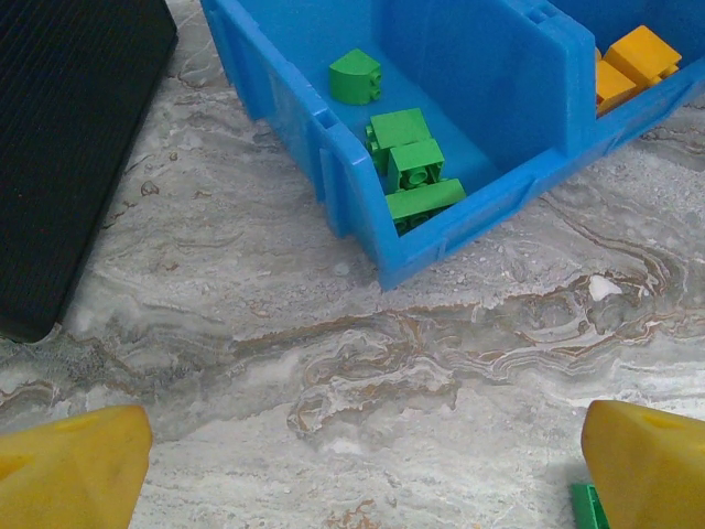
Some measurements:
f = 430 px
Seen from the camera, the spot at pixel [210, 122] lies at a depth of 36.6cm.
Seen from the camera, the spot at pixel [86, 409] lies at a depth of 26.5cm.
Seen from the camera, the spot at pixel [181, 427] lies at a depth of 25.9cm.
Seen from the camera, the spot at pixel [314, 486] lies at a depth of 24.4cm.
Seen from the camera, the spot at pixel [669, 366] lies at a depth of 27.0cm.
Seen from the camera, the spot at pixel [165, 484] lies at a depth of 24.6cm.
